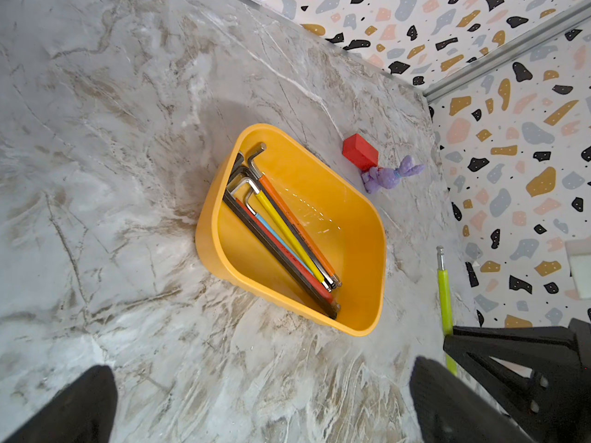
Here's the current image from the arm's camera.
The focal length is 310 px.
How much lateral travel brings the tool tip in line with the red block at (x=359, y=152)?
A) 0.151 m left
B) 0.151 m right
B)
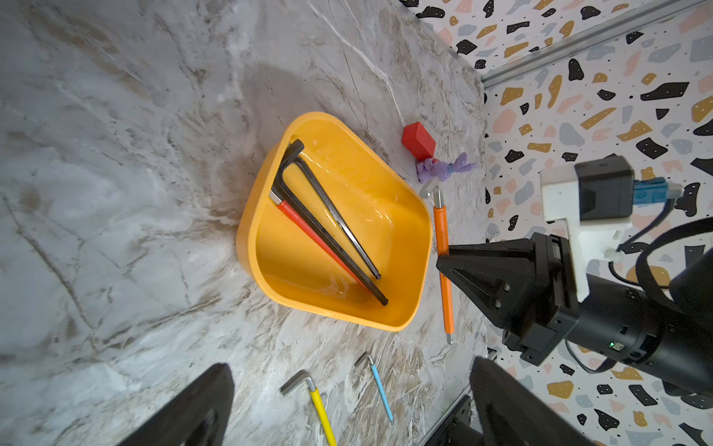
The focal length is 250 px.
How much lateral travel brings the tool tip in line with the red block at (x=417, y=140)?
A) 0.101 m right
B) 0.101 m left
A)
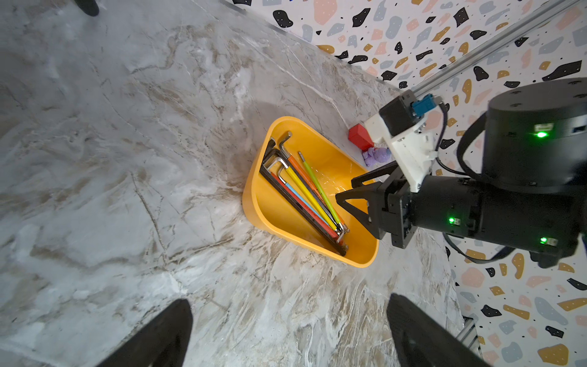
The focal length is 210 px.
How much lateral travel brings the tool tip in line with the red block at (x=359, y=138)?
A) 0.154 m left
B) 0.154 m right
B)
